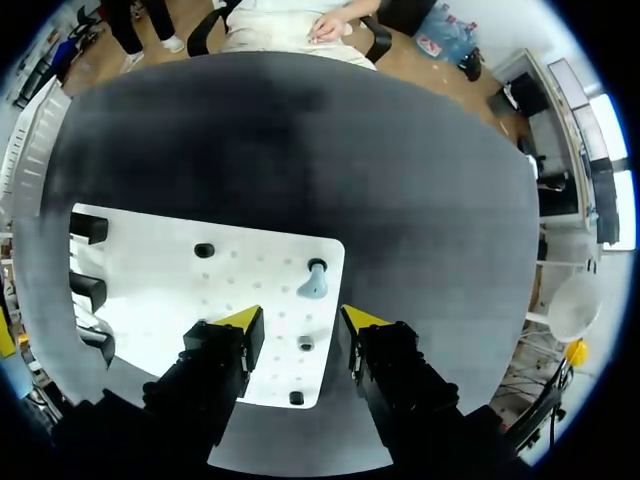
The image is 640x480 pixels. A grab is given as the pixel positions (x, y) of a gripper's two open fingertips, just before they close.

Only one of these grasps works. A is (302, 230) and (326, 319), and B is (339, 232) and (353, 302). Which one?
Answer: A

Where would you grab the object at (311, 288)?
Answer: [[292, 262], [336, 291]]

